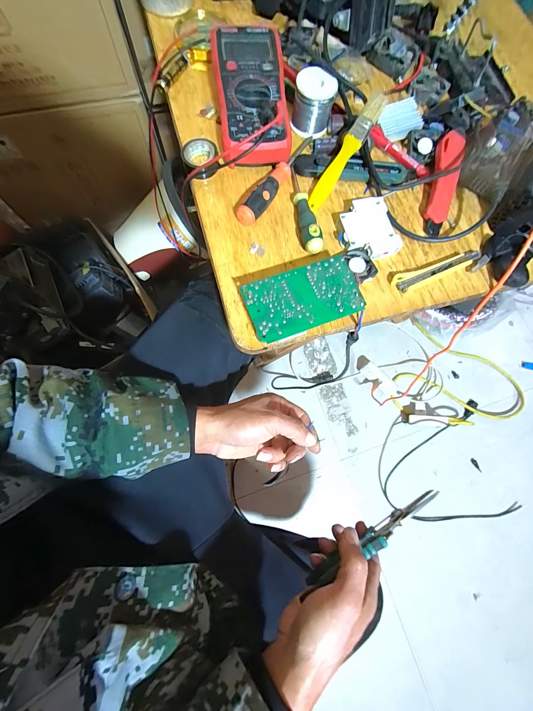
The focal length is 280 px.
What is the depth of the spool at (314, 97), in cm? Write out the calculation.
Edges: (314, 65), (306, 138)
Physical size parallel to the image plane ~ 10.0 cm
Size in the image = sqrt((314 - 306)**2 + (138 - 65)**2) = 73 px
Distance = focal length * physical size / size in the image = 280 * 10.0 / 73 = 38.4 cm
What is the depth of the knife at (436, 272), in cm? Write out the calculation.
Edges: (392, 284), (480, 256)
Physical size parallel to the image plane ~ 11.7 cm
Size in the image = sqrt((480 - 392)**2 + (284 - 256)**2) = 92 px
Distance = focal length * physical size / size in the image = 280 * 11.7 / 92 = 35.6 cm
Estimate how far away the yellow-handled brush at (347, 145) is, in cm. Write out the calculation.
Edges: (383, 93), (309, 208)
Physical size parallel to the image plane ~ 17.6 cm
Size in the image = sqrt((383 - 309)**2 + (208 - 93)**2) = 137 px
Distance = focal length * physical size / size in the image = 280 * 17.6 / 137 = 36.0 cm
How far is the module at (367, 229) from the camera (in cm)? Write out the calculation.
Edges: (355, 199), (382, 259)
Physical size parallel to the image plane ~ 8.3 cm
Size in the image = sqrt((382 - 355)**2 + (259 - 199)**2) = 66 px
Distance = focal length * physical size / size in the image = 280 * 8.3 / 66 = 35.2 cm
